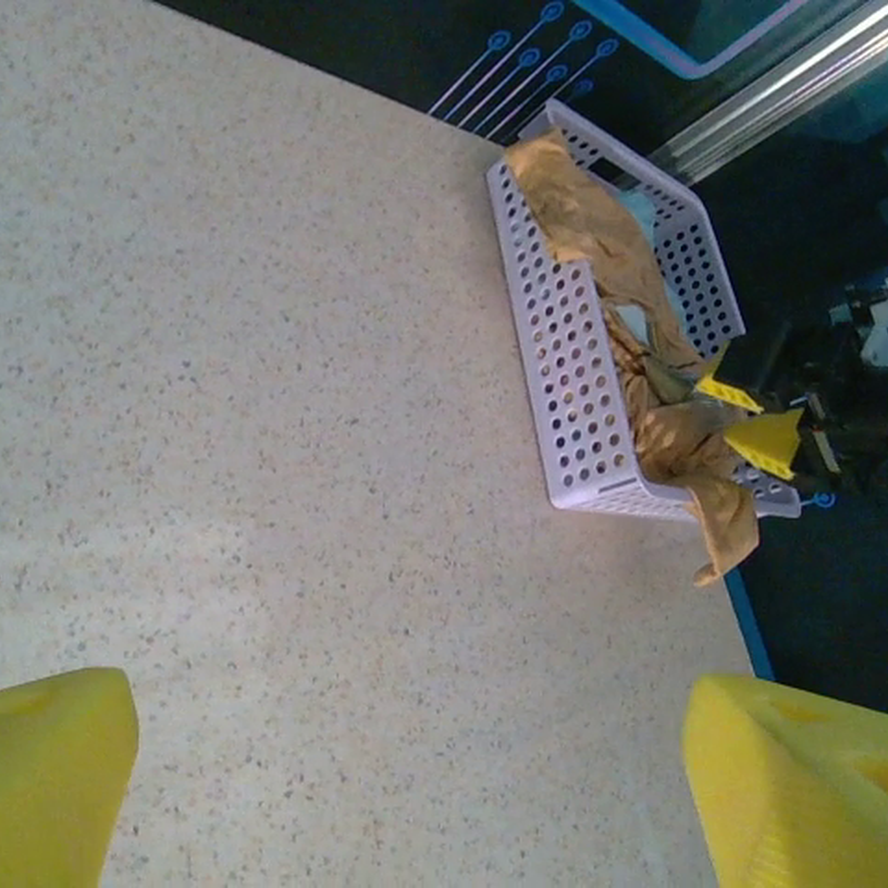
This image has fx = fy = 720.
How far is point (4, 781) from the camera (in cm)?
6.6
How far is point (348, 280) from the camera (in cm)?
48.0
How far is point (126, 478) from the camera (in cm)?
33.7
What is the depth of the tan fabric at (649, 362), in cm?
54.7
